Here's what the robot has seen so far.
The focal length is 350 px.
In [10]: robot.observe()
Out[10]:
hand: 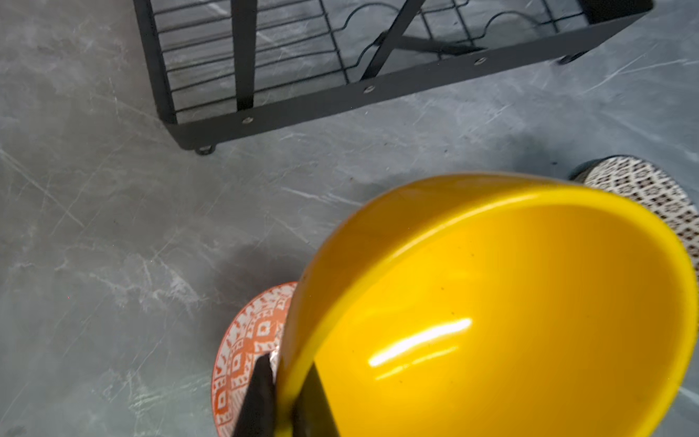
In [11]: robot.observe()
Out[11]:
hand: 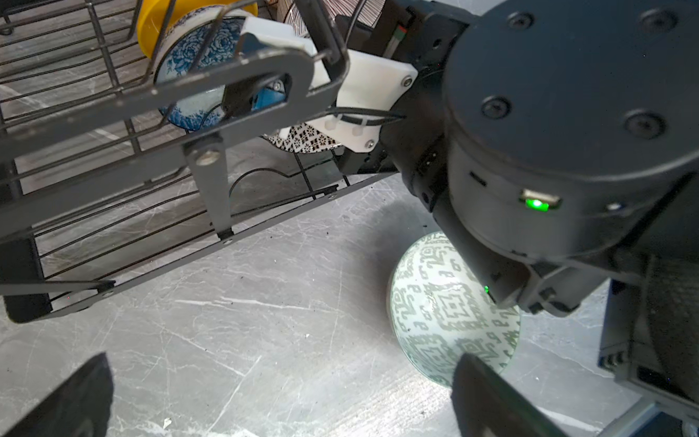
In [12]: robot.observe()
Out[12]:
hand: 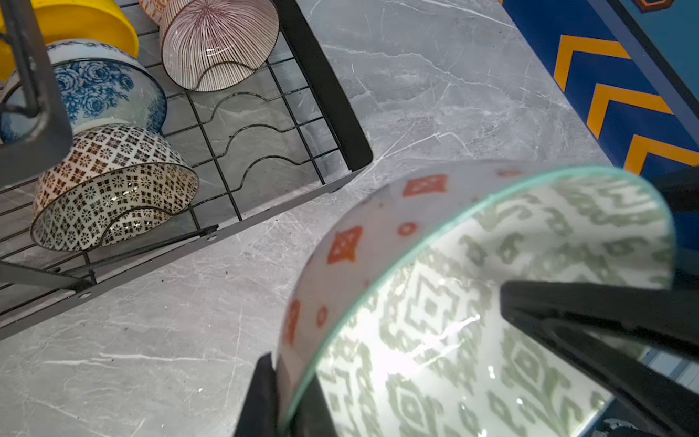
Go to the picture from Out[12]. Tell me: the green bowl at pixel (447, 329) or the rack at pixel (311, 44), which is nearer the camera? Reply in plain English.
The green bowl sits closer.
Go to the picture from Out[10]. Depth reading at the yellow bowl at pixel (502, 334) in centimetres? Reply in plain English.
It's about 14.6 cm away.
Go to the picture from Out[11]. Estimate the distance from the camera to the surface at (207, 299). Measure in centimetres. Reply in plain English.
It's roughly 31.8 cm from the lens.
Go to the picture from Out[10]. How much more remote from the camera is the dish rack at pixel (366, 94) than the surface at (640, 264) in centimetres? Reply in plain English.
My estimate is 16.8 cm.
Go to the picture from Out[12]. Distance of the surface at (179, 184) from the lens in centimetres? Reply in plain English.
It's about 27.8 cm away.
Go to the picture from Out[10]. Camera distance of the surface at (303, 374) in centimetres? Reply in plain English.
Roughly 7.8 cm from the viewpoint.
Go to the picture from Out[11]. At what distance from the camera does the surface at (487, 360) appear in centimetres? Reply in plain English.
Roughly 35.0 cm from the viewpoint.
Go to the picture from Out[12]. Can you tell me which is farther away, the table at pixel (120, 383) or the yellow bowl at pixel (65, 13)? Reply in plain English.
The table is the farther one.
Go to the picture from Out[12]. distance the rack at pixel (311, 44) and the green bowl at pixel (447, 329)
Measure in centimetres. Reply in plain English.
roughly 27.6 cm
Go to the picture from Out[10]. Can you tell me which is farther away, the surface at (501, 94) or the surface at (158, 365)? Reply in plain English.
The farther one is the surface at (501, 94).
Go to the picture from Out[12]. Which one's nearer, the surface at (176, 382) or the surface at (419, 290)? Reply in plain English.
Should be the surface at (419, 290).
